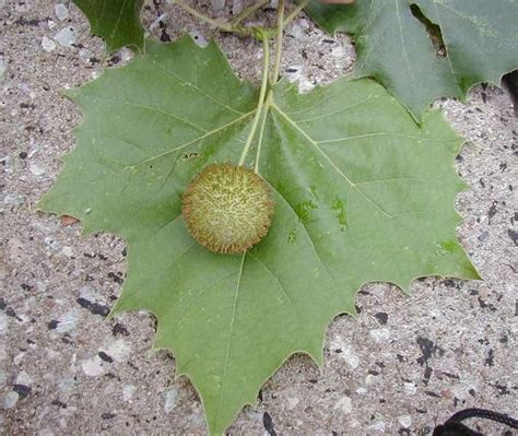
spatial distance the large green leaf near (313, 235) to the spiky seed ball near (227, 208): 3.4 cm
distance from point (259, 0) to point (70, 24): 7.0 cm
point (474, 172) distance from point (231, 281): 9.9 cm
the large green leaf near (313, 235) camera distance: 38.5 cm
